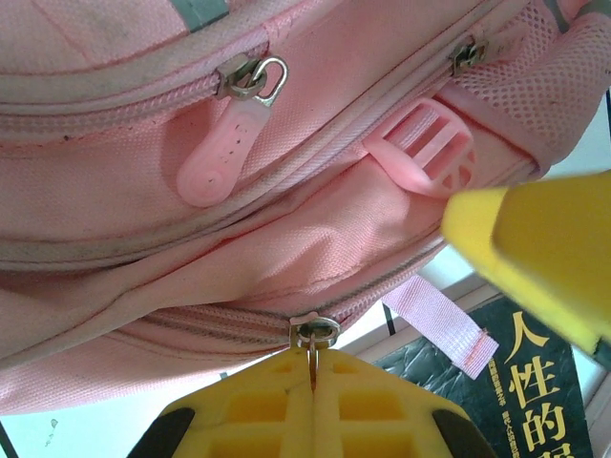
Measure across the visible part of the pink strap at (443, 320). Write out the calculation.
Actual size ~ 2.5 cm
Edges: (428, 338), (456, 306)
Size in pixels = sqrt((456 - 428)**2 + (338 - 306)**2) = 43 px
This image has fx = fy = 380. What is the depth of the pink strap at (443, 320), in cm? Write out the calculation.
Distance from the camera = focal length * actual size / size in pixels = 380 * 2.5 / 43 = 22.1 cm
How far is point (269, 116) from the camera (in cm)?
10.7
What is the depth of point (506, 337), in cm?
23.1
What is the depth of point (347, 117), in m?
0.12
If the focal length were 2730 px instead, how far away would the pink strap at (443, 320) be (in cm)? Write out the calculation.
Distance from the camera = focal length * actual size / size in pixels = 2730 * 2.5 / 43 = 158.7 cm
